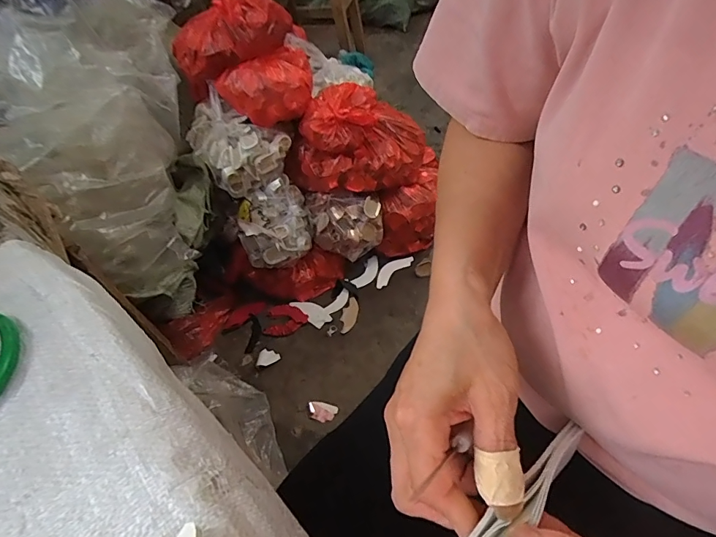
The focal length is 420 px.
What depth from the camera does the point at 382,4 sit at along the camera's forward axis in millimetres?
2298

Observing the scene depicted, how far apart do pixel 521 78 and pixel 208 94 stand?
0.989 metres

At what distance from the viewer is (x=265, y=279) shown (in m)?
1.152

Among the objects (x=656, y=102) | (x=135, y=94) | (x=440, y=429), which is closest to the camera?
(x=656, y=102)

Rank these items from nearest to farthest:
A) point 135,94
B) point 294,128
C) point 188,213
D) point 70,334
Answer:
point 70,334, point 135,94, point 188,213, point 294,128

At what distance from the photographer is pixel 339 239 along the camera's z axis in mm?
1114

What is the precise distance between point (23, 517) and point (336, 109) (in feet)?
3.004

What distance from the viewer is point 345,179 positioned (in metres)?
1.044

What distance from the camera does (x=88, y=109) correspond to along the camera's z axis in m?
0.807

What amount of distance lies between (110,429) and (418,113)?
1.655 meters

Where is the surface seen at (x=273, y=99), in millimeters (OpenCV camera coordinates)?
(-184, -377, 963)

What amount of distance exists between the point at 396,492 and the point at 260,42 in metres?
1.021

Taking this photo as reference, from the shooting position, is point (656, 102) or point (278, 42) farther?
point (278, 42)

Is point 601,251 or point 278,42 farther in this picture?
point 278,42

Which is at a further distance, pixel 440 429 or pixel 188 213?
pixel 188 213

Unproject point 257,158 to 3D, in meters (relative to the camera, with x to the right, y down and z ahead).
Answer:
(-0.226, -0.251, 0.985)

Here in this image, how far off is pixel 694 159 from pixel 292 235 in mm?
955

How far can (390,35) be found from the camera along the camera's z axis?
2158 mm

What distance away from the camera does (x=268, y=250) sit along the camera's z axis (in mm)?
1047

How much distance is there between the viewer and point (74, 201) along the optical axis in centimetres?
79.1

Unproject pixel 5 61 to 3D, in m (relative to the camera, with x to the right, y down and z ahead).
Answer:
(-0.600, -0.354, 0.779)

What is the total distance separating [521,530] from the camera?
0.604 ft

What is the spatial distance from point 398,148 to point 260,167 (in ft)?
1.157
